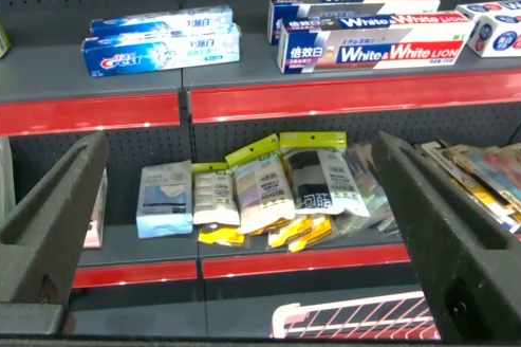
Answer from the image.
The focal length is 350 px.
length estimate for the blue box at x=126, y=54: 0.195m
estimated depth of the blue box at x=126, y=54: 0.437m
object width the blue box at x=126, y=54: 0.044m
